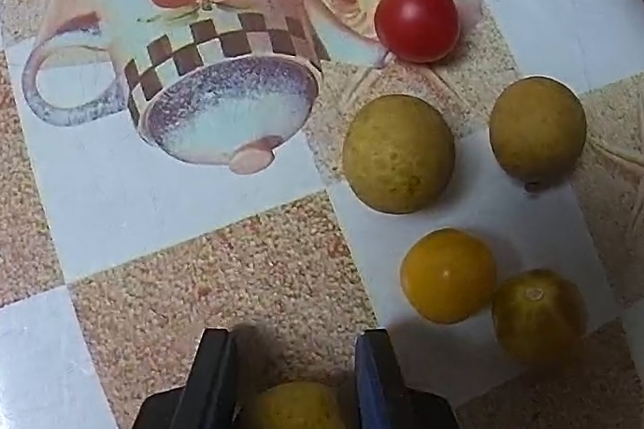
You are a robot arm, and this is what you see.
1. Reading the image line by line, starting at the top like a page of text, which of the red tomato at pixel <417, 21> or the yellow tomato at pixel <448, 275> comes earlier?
The red tomato
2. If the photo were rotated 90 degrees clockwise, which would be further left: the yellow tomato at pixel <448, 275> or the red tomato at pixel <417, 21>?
The yellow tomato
